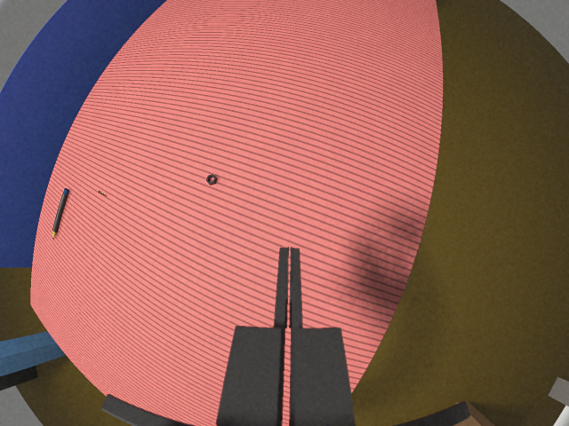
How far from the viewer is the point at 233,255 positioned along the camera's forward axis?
27.9cm

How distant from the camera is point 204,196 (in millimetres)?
293

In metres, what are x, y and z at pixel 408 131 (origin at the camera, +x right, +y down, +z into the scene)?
(0.182, -0.119, 0.282)

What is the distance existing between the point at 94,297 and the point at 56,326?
23.0cm

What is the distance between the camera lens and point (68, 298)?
0.294 metres

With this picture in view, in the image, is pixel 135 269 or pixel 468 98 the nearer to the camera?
pixel 135 269

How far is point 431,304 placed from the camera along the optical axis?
0.811 meters

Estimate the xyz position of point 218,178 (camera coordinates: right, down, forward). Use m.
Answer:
(-0.090, -0.046, 0.295)

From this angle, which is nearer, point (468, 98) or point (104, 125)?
point (104, 125)

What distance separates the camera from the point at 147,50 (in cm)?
36.4

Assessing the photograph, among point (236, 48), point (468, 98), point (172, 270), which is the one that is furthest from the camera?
point (468, 98)

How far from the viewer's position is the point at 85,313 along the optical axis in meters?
0.286

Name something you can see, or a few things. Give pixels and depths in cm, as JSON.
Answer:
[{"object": "nut", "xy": [214, 179], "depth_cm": 28.8}, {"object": "marker", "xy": [60, 212], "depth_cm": 31.1}]

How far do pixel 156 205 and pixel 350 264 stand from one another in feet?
0.933

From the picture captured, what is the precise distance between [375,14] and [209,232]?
543 millimetres

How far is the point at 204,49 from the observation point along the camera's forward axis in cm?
34.0

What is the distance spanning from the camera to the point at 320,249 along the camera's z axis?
0.270 m

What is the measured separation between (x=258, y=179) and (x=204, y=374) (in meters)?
0.294
